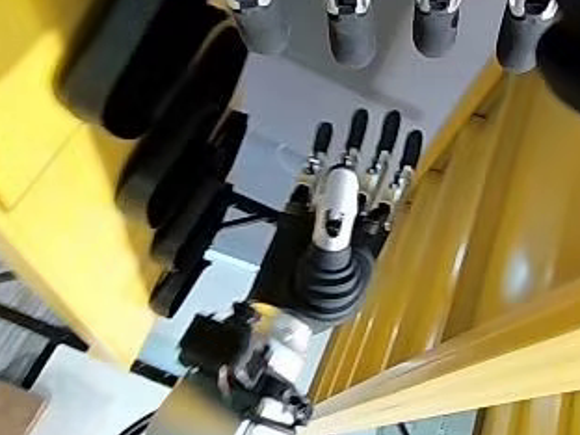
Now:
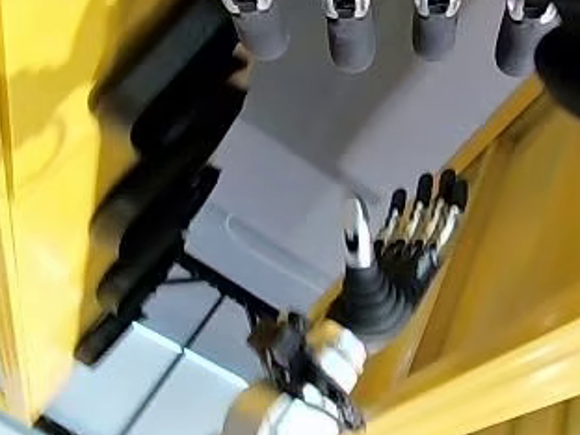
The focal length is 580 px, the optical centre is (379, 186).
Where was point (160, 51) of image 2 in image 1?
[115, 28]
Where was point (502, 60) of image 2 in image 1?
on the gripper
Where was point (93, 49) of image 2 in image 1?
[36, 45]
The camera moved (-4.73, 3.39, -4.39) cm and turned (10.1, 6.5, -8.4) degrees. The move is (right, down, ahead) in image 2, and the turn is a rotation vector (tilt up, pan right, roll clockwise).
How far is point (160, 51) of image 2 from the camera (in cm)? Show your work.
Match in image 1: (115, 28)
Lens distortion: small
Without the rotation = (115, 28) rotated by (-10.1, -6.5, 8.4) degrees = (63, 86)
Parallax in x = 63 - 160 = -97 px
Pixels from centre = 63 - 379 = -316 px
Depth = (focal length * move right - pixels from centre * move ahead) / parallax = (580 * (-4.73) - (-316) * (-4.39)) / (-97) = (-2743.4 - 1387.24) / (-97) = -4130.64 / (-97) = 42.6 cm
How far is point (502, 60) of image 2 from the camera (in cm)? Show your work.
Match in image 1: it moves with the camera, so can't triangulate
Depth: about 17.5 cm
